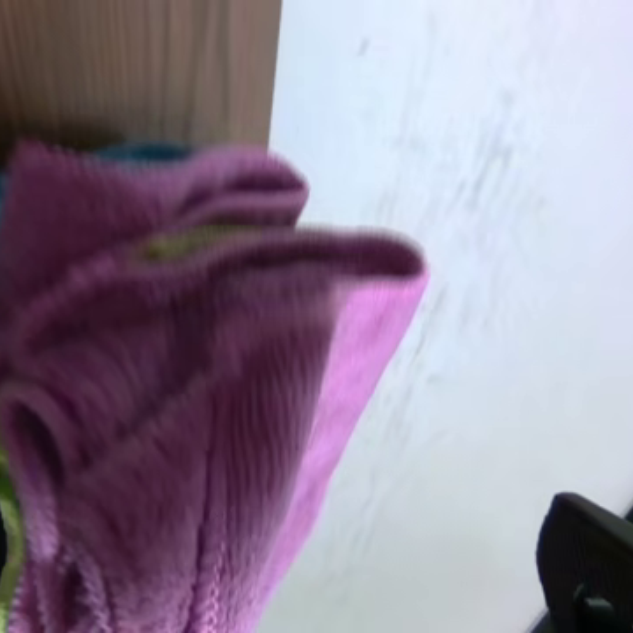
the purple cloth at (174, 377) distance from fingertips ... 4.3 cm
